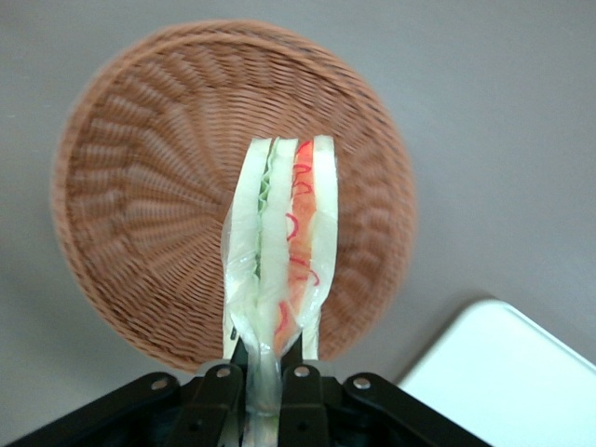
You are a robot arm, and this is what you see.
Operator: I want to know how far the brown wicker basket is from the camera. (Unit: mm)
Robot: 324
